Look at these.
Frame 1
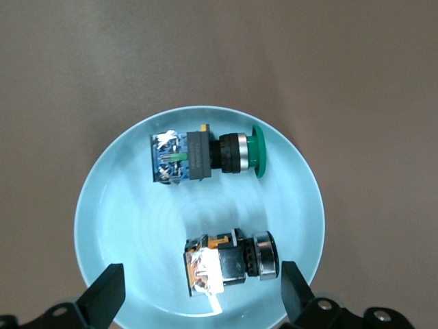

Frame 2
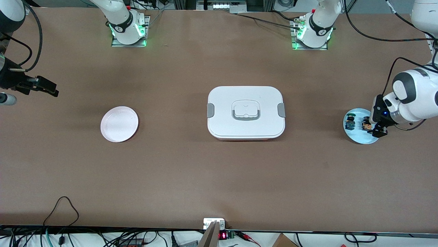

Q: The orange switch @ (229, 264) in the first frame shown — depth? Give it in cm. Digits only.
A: 18.5
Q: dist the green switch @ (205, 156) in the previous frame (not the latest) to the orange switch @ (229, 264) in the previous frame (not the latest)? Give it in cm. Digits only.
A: 7.8
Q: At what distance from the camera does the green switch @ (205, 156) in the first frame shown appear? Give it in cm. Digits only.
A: 17.8
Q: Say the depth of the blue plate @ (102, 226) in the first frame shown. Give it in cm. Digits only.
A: 20.1
